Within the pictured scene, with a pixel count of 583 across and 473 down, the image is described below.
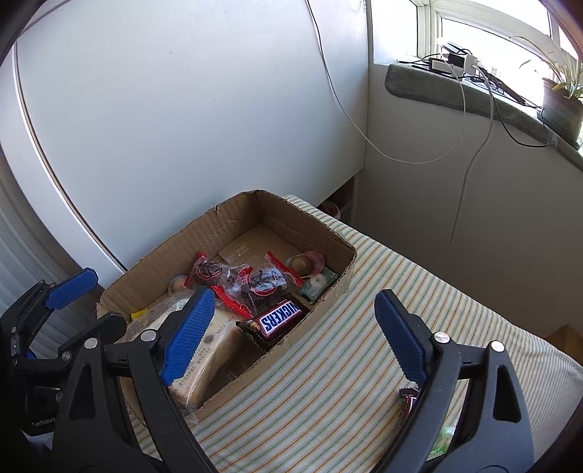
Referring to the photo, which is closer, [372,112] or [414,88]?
[414,88]

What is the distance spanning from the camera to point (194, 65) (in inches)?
7.35

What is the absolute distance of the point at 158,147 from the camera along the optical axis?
210 mm

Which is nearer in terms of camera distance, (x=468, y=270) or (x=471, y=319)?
(x=471, y=319)

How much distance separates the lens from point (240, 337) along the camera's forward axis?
182mm

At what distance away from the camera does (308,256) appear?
10.18 inches

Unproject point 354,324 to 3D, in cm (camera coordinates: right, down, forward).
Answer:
(6.5, 10.0, 21.3)

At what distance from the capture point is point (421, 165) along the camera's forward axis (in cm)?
48.1

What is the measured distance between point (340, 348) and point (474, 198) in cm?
48.2

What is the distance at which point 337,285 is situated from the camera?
0.601 feet

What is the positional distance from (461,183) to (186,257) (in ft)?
1.90

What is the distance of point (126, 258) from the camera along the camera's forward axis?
0.23 m

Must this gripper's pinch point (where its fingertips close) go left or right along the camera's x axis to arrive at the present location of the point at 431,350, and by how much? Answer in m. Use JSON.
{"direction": "right", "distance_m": 0.048}

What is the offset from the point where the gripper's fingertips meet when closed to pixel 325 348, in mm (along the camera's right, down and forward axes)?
(32, 82, 70)

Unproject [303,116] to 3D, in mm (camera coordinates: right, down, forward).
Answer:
(18, -199, 361)

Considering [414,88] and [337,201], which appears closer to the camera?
[414,88]

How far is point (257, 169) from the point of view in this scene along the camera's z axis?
0.35m

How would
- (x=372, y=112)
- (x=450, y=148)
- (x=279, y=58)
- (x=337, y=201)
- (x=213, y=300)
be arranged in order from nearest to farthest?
1. (x=213, y=300)
2. (x=279, y=58)
3. (x=450, y=148)
4. (x=372, y=112)
5. (x=337, y=201)

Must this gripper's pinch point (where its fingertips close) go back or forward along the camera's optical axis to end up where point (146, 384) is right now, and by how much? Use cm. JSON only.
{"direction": "back", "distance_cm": 8.6}

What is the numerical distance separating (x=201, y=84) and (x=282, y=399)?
348 mm

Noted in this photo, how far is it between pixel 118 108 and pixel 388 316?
11.03 inches

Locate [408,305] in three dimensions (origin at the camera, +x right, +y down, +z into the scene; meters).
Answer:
(0.128, 0.085, 0.215)

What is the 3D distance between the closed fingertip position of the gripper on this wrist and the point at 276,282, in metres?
0.09

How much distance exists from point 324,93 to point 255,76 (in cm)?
16.6

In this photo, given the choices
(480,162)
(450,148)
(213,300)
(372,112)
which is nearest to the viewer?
(213,300)

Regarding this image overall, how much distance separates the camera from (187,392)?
0.11m

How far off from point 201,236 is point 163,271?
0.220ft
